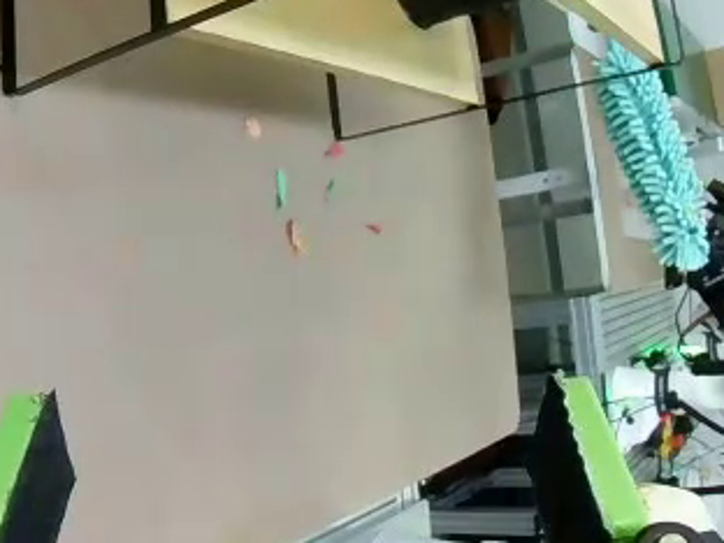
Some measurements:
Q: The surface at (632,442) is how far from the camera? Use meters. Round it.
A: It's about 2.11m away.
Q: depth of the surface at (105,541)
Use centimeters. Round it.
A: Somewhere near 56cm.
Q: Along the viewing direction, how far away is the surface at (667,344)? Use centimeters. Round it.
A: Close to 259cm.
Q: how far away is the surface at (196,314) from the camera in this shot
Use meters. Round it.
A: That's 0.66m.
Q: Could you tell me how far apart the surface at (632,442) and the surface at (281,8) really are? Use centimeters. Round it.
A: 187cm or so.
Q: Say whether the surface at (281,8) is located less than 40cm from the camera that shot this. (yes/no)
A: no
